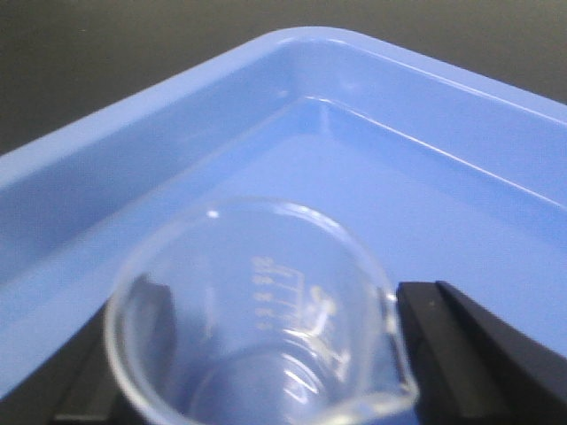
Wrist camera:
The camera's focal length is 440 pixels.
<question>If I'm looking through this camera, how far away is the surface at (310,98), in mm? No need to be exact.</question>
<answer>225</answer>
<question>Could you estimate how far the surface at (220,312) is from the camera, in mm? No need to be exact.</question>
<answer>137</answer>
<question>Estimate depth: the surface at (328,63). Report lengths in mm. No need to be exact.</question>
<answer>217</answer>
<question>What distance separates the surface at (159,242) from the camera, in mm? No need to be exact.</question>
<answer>174</answer>
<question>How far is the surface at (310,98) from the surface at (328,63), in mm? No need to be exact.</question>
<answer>19</answer>
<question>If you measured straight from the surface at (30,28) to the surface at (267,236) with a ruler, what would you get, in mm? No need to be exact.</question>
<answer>279</answer>
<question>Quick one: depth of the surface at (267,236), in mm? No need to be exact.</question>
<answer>135</answer>
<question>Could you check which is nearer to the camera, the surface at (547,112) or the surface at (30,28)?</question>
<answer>surface at (547,112)</answer>
